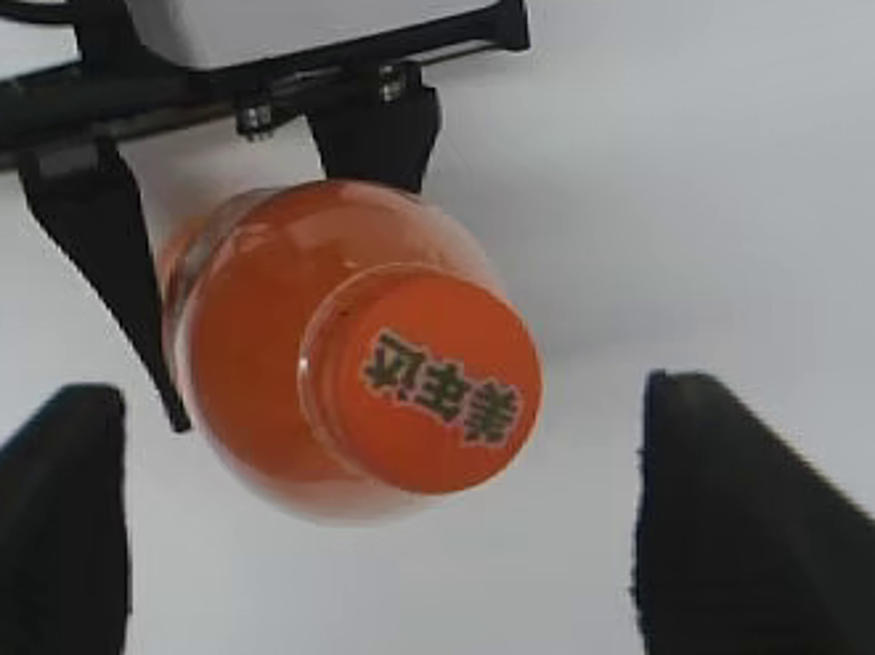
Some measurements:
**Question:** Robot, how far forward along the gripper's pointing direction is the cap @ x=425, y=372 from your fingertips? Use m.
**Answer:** 0.049 metres

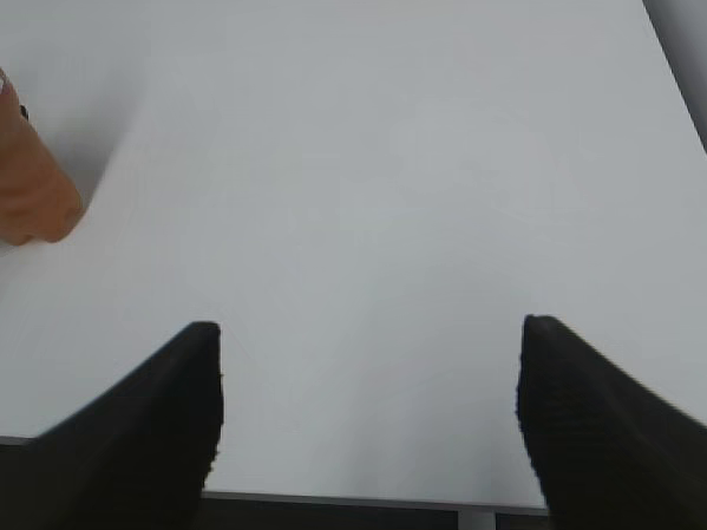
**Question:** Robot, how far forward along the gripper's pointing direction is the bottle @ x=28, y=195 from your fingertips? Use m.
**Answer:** 0.277 metres

